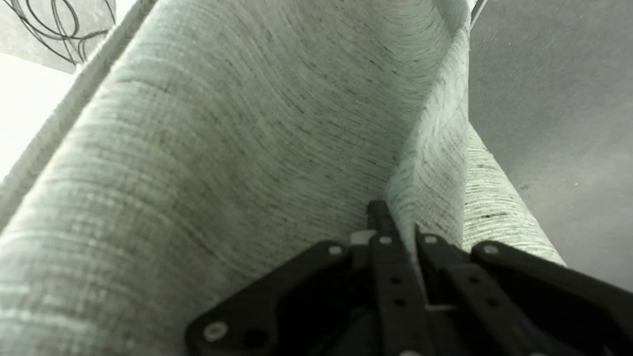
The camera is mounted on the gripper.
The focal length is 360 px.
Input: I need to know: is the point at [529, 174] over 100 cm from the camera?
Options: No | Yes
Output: Yes
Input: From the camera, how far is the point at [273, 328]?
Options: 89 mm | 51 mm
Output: 89 mm
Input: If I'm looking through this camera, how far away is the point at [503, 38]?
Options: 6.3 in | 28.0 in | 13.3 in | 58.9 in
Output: 58.9 in
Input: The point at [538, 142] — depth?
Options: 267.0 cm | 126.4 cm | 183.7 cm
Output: 183.7 cm
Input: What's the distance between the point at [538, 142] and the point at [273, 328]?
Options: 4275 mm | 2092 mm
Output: 2092 mm
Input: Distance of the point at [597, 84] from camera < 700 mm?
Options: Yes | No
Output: No
